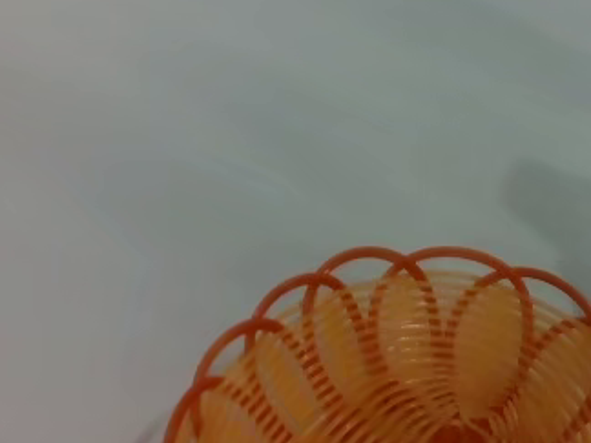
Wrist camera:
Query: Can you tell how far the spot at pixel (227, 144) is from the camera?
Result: 484 millimeters
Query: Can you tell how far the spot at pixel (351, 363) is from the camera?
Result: 363 millimeters
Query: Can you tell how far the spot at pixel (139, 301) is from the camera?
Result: 401 millimeters
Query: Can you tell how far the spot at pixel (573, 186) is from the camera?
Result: 519 millimeters
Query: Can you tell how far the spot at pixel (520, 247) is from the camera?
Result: 474 millimeters
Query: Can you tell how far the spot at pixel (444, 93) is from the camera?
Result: 558 millimeters
